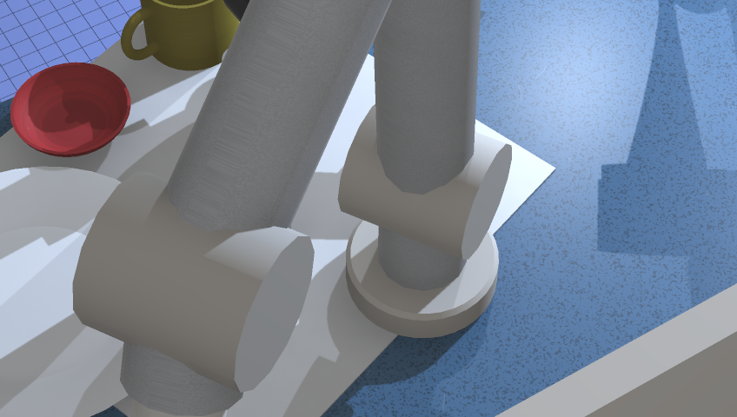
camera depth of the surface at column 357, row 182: 1.31m
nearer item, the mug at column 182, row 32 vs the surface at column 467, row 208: the surface at column 467, row 208
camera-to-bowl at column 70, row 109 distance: 1.56m
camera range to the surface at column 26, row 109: 1.55m
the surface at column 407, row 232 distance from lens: 1.33m
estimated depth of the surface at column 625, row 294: 1.45m
